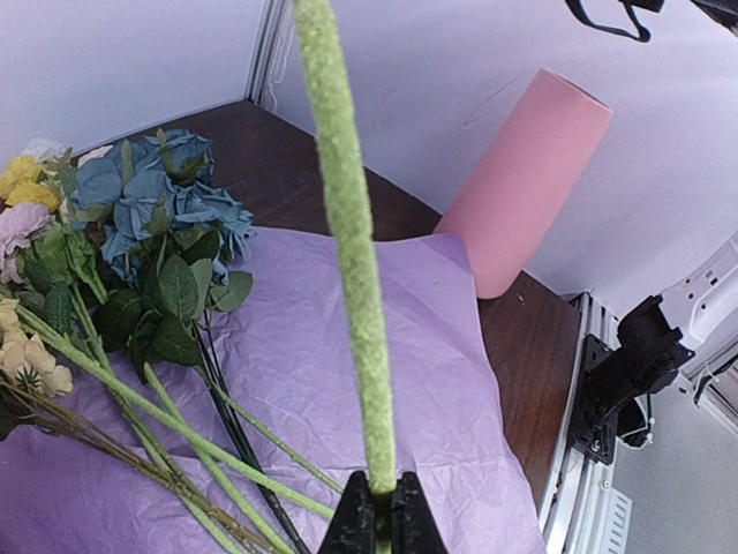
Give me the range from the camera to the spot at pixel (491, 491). Close to 11.4 in.
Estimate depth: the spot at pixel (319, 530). Roughly 9.5 in from the viewpoint.
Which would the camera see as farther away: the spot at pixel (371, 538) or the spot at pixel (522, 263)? The spot at pixel (522, 263), I'd say.
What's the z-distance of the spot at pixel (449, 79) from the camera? The camera is 20.8 in from the spot at pixel (449, 79).
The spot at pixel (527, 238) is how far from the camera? The spot at pixel (527, 238) sits about 16.0 in away.
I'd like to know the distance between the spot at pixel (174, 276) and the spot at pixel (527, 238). Just about 13.8 in.
